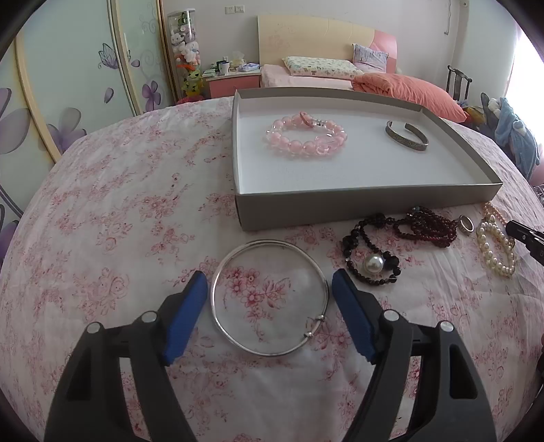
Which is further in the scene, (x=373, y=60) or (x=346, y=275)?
(x=373, y=60)

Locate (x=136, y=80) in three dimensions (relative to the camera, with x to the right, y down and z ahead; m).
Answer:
(-0.929, -0.968, 0.979)

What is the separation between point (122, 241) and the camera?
0.14 meters

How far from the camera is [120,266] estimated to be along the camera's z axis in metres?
0.12

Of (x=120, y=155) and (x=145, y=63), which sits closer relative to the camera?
(x=120, y=155)

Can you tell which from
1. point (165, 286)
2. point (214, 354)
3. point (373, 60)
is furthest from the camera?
point (373, 60)

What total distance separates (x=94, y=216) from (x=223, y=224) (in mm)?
141

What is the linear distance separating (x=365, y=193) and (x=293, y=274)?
2.69 inches

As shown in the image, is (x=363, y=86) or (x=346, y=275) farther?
(x=363, y=86)

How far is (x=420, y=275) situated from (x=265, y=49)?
2131 mm

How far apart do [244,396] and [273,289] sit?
0.214 ft

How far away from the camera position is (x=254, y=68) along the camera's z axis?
150.1 cm

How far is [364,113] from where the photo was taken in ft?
0.88

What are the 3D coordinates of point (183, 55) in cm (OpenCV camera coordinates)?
(-77.7, -146.6, 131.2)

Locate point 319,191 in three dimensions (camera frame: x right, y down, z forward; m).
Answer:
(0.027, -0.017, 0.118)

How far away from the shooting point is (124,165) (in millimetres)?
203

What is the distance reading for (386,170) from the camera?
186mm

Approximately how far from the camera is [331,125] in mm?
219

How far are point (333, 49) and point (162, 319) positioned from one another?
91.48 inches

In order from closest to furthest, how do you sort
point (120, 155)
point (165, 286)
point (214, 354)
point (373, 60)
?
1. point (214, 354)
2. point (165, 286)
3. point (120, 155)
4. point (373, 60)

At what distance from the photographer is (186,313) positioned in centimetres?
7.7

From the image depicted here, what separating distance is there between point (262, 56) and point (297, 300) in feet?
6.99

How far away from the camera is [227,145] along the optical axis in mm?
212
